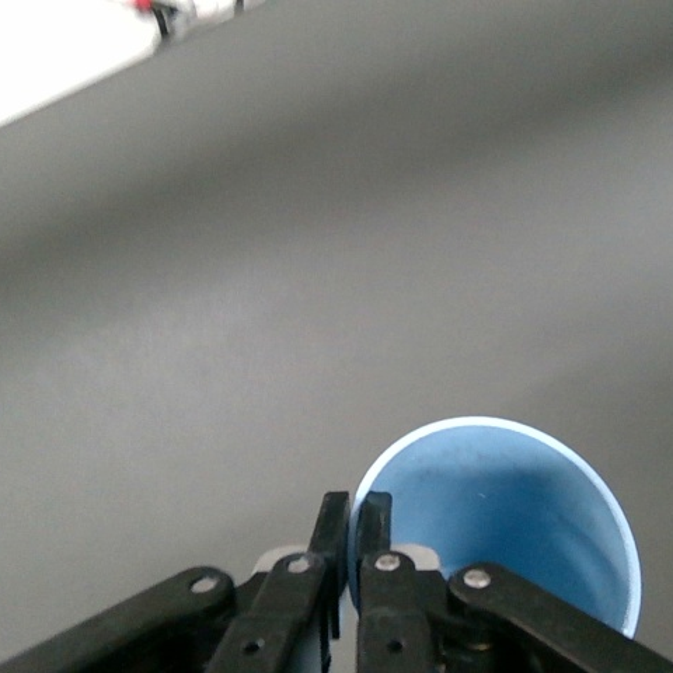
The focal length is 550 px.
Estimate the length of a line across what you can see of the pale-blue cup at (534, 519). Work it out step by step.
Real size ≈ 7.5 cm
Edges: (366, 473), (636, 547)
Size in pixels = √((636 - 366)² + (547 - 473)²) = 280 px
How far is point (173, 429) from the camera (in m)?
0.48
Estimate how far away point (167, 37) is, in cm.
46.2
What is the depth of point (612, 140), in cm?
45.3
